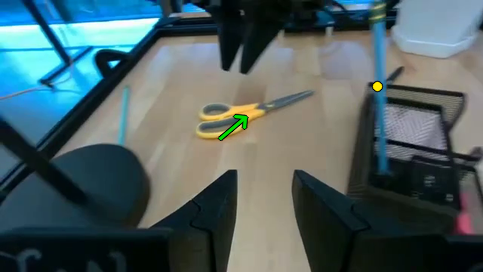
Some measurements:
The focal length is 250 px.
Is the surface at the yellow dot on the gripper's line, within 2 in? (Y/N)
N

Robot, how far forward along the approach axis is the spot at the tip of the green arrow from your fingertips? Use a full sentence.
Depth-wise, along the approach, the spot at the tip of the green arrow lies in front of the fingers by 9.9 in.

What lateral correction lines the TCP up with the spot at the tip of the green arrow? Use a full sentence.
Measured sideways from the fingers, the position of the spot at the tip of the green arrow is 0.3 in left.

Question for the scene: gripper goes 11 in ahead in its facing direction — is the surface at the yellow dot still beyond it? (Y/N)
N

